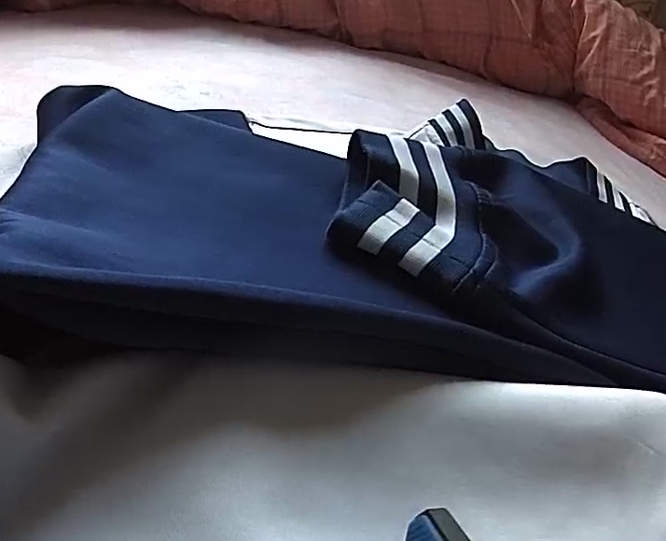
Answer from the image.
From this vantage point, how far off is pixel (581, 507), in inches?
Estimated at 5.4 in.
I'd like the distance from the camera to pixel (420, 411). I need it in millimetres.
Close to 139 mm.
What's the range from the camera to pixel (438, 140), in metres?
Depth: 0.388 m.
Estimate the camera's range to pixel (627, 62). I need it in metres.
I'd say 0.706 m.
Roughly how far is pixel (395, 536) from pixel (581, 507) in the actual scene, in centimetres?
That's roughly 6.1 cm.
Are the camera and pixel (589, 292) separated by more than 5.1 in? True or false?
True.
